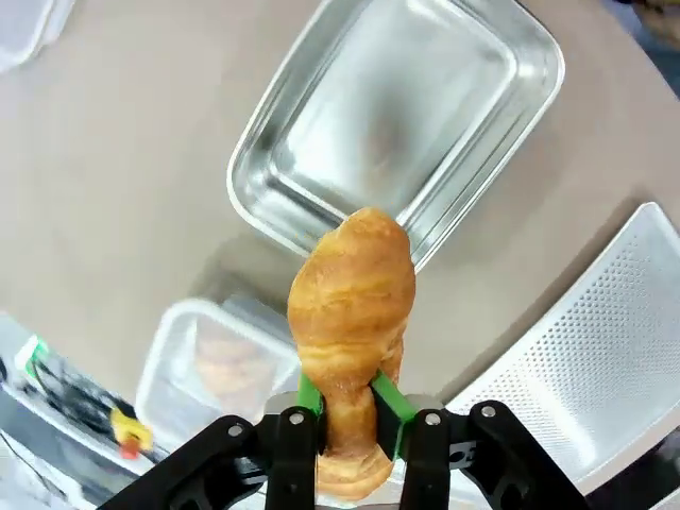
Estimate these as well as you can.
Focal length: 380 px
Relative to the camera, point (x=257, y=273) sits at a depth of 30.2 centimeters.
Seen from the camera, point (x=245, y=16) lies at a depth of 21.2 centimeters.
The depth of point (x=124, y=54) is 22.6 centimeters.
